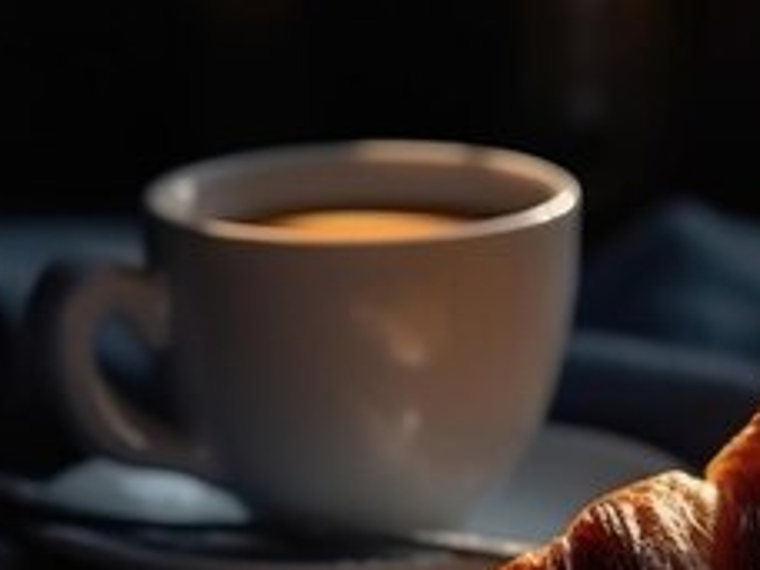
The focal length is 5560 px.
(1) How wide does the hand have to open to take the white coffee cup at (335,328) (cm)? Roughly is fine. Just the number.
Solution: 7
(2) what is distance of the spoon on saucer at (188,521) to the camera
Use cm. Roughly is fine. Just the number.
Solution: 106
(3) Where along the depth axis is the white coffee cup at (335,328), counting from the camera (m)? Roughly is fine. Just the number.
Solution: 1.04
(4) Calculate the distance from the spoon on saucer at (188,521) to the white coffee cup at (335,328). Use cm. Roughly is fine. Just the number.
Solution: 5
